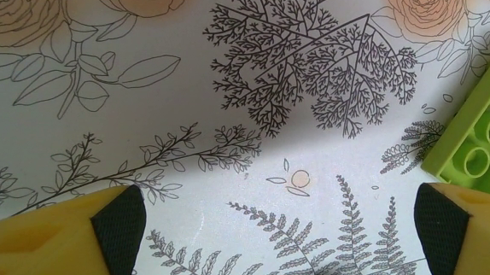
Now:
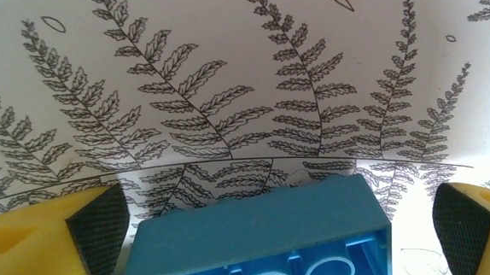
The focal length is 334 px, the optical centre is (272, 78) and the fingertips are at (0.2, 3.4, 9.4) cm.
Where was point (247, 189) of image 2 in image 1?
out of view
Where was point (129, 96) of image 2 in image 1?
out of view
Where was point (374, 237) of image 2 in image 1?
out of view
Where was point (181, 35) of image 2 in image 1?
[209, 248]
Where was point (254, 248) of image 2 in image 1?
out of view
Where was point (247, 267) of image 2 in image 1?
out of view
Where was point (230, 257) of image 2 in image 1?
out of view
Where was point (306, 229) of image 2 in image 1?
out of view
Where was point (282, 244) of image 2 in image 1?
out of view
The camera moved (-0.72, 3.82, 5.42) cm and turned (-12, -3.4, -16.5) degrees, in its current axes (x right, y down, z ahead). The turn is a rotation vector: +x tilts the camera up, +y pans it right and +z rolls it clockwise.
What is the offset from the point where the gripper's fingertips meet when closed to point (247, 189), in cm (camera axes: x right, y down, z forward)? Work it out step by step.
In image 1: out of view, so can't triangulate
Depth by eye ≈ 9.8 cm
Right of the camera = (x − centre x) × depth / focal length = (247 − 272) × 9.8 / 334 = -0.7 cm
Down from the camera = (y − centre y) × depth / focal length = (189 − 78) × 9.8 / 334 = 3.3 cm
From the fingertips = (right, down, depth) − fingertips = (-0.7, 3.3, 9.8) − (0.2, 3.4, 9.4) = (-0.9, -0.1, 0.4) cm
Between the fingers? yes
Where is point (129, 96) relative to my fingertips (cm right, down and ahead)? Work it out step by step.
In image 1: out of view, so can't triangulate
Depth by eye ≈ 8.2 cm
Right of the camera = (x − centre x) × depth / focal length = (129 − 272) × 8.2 / 334 = -3.5 cm
Down from the camera = (y − centre y) × depth / focal length = (96 − 78) × 8.2 / 334 = 0.4 cm
From the fingertips = (right, down, depth) − fingertips = (-3.5, 0.4, 8.2) − (0.2, 3.4, 9.4) = (-3.7, -3.0, -1.2) cm
Between the fingers? no
